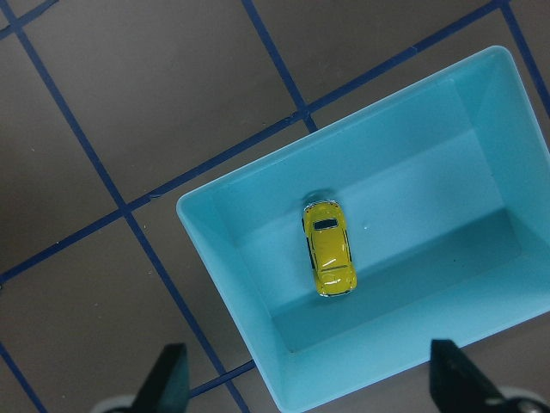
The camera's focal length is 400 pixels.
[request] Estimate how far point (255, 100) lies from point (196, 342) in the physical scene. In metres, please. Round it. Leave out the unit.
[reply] 0.30
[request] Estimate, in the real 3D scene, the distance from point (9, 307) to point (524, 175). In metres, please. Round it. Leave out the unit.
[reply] 0.61
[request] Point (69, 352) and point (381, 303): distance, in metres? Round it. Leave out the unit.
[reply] 0.39
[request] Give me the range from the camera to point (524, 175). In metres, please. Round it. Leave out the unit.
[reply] 0.39
